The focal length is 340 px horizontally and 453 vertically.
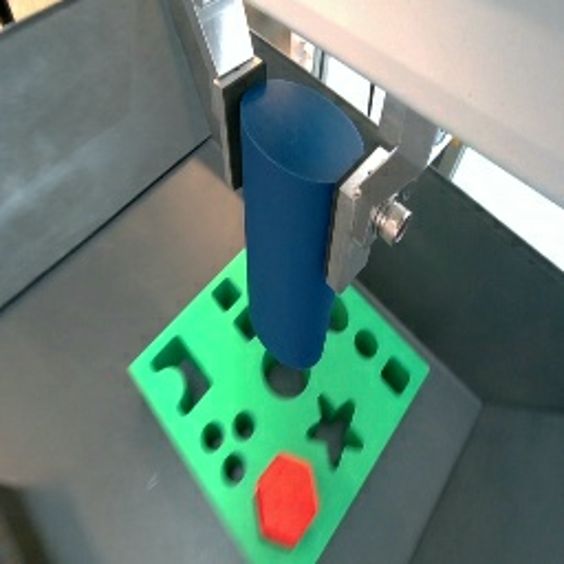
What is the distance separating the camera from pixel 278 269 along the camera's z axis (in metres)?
0.152

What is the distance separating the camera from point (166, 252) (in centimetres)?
48.2

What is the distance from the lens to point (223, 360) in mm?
369

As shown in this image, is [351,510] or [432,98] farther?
[351,510]

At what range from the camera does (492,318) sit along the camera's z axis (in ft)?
1.193

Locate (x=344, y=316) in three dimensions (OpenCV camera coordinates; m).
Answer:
(0.082, 0.031, 0.408)

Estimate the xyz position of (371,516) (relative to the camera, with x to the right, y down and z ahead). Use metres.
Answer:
(0.100, 0.184, 0.356)

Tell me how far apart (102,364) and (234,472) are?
0.630 feet

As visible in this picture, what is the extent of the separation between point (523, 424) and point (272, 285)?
0.350 m

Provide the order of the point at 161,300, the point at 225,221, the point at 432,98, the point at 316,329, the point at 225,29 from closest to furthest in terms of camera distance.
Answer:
the point at 432,98 → the point at 225,29 → the point at 316,329 → the point at 161,300 → the point at 225,221

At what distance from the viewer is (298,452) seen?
0.333m

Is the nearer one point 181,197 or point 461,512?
point 461,512

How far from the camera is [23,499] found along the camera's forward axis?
35.4cm

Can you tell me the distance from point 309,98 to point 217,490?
275 millimetres

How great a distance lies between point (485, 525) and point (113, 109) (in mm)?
592

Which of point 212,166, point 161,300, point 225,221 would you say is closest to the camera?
point 161,300

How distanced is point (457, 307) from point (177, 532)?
35.2cm

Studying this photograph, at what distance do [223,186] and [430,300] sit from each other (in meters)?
0.321

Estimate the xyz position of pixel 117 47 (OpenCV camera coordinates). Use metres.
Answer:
(-0.231, -0.258, 0.499)

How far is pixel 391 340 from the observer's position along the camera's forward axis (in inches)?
15.08

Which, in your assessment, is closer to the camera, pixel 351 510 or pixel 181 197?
pixel 351 510

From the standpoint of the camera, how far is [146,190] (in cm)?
52.7

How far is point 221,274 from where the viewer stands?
412 millimetres
